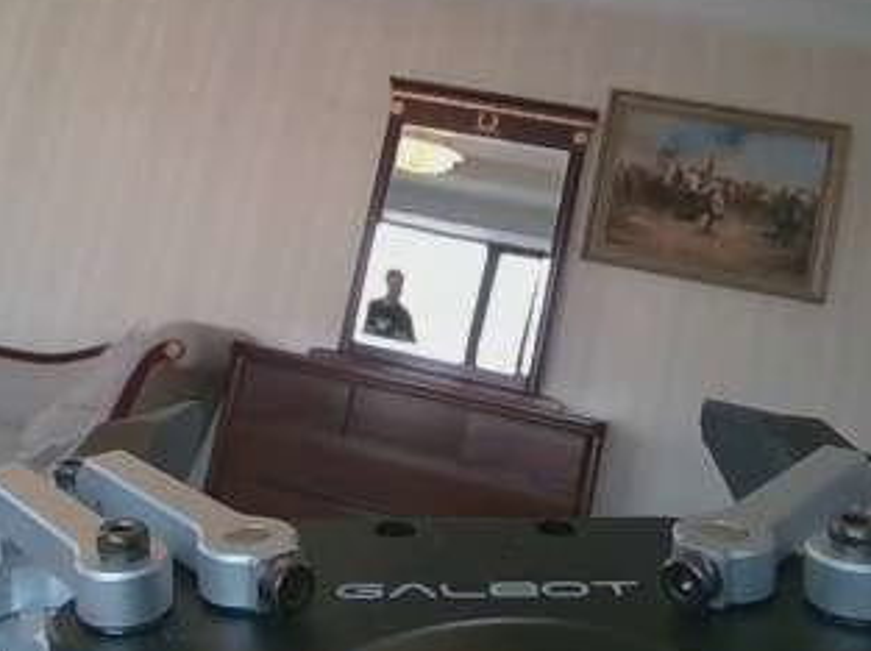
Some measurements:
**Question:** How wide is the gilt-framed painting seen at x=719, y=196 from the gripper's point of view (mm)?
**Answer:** Looks like 787 millimeters.

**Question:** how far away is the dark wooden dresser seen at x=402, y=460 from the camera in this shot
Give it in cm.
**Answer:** Roughly 320.4 centimeters from the viewpoint.

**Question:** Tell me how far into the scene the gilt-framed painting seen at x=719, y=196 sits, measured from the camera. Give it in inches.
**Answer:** About 143.0 inches from the camera.

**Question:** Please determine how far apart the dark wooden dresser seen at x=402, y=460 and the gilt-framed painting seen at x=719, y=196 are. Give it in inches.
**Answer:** approx 53.9 inches

